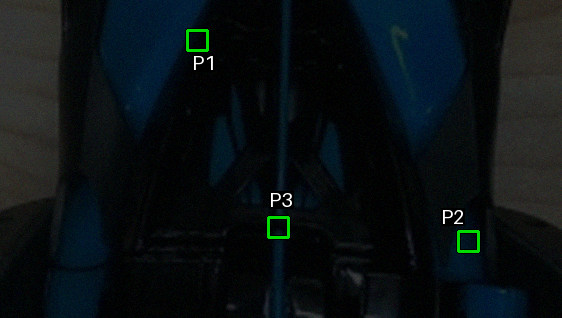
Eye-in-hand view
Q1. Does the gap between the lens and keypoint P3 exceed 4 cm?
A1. Yes.

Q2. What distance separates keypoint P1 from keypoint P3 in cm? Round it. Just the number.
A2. 3

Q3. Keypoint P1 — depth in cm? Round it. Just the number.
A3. 8

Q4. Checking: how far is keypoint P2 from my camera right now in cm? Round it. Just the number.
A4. 8

